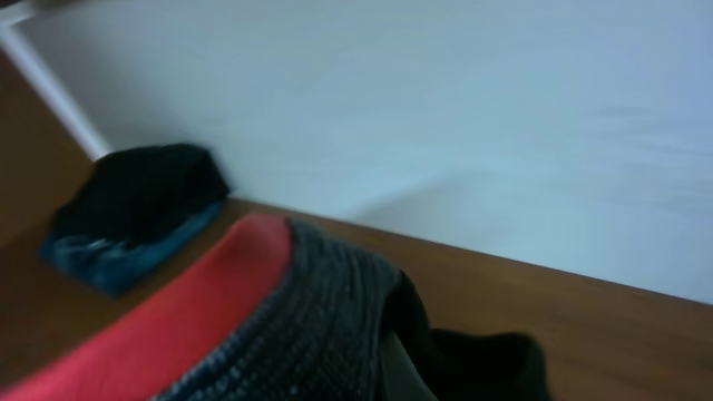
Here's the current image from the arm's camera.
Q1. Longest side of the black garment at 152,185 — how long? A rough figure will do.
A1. 29 cm.

